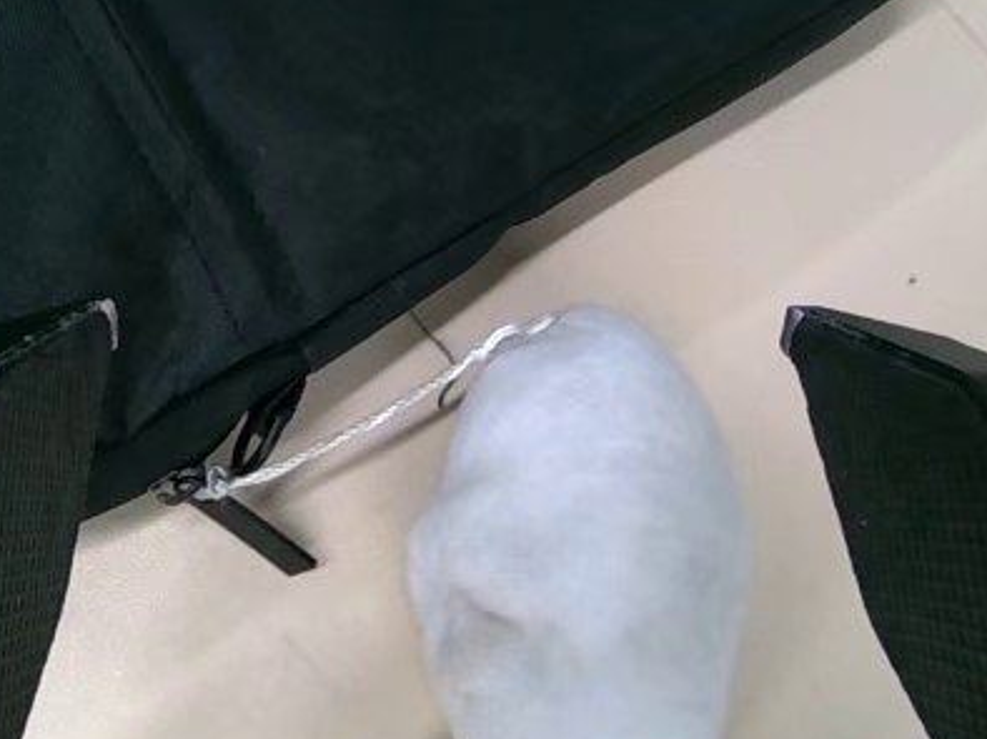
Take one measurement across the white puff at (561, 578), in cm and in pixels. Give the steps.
Physical size ≈ 5.8 cm
Endpoints: (407, 578), (747, 578)
Apparent size = 747 − 407 = 340 px
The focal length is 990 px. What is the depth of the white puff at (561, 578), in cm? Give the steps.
Depth = focal length × physical size ÷ apparent size = 990 × 5.8 ÷ 340 = 16.9 cm
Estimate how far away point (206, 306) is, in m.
0.174
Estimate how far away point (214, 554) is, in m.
0.188
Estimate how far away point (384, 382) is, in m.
0.207
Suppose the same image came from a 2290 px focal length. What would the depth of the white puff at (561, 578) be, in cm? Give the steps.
Depth = focal length × physical size ÷ apparent size = 2290 × 5.8 ÷ 340 = 39.1 cm
